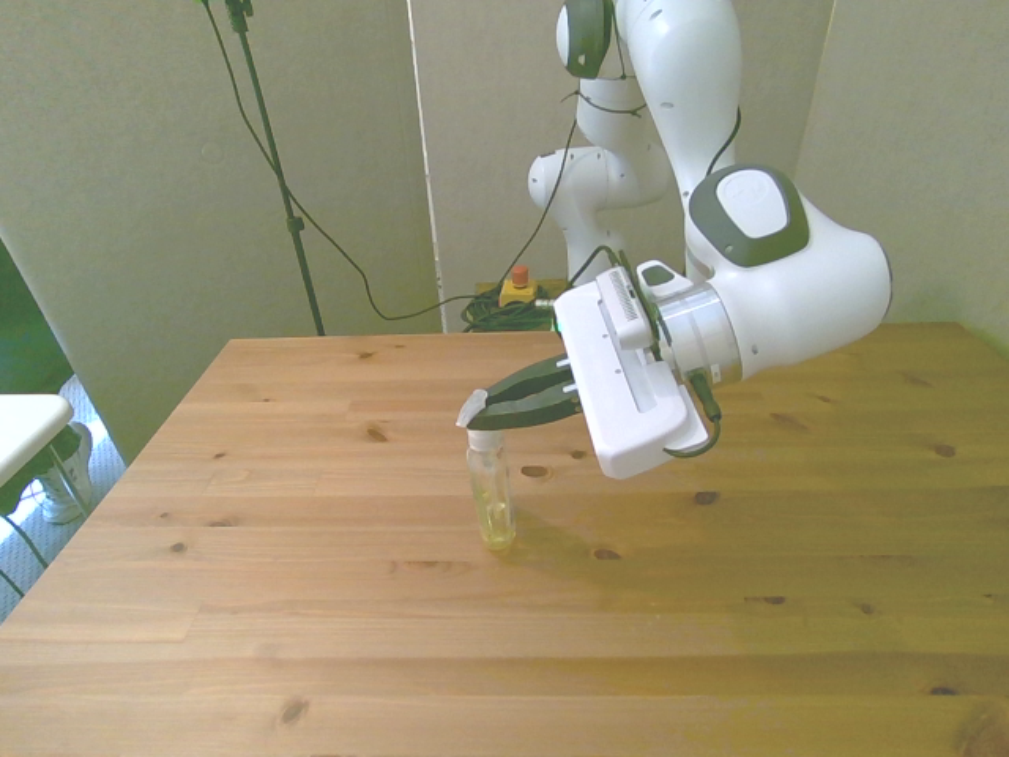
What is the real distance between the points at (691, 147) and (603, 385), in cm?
31.9
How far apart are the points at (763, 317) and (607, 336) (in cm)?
12.3
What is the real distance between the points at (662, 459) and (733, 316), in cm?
12.1
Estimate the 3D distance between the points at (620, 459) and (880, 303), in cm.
22.7
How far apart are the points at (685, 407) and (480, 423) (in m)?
0.174
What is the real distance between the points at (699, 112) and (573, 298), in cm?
24.3
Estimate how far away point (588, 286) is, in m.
0.571
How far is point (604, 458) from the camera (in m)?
0.449
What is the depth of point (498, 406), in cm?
52.1
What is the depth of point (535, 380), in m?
0.527
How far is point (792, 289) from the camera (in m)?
0.459
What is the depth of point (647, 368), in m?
0.484
